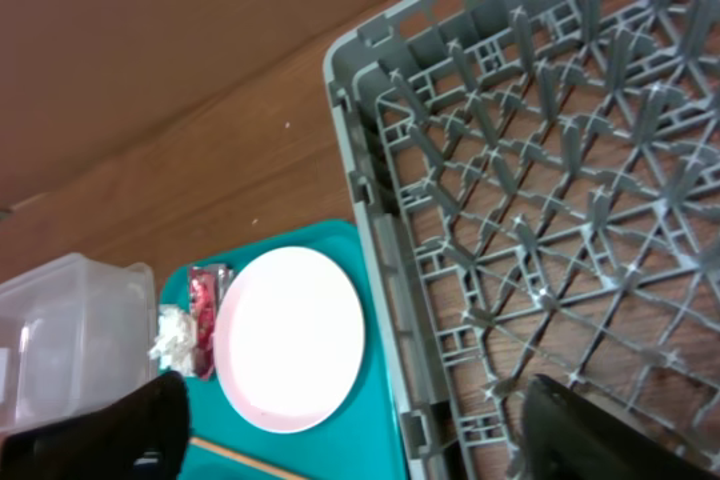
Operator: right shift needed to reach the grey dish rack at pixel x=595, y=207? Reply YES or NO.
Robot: YES
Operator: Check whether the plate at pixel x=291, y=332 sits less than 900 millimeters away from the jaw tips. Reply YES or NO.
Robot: YES
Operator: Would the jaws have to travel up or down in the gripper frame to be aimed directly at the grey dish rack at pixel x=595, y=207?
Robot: down
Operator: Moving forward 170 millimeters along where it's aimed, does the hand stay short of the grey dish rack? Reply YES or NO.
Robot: YES
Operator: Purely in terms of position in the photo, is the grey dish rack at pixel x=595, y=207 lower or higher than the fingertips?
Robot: higher
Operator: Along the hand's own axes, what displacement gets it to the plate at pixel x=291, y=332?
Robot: left: 68 millimeters, down: 210 millimeters, forward: 303 millimeters
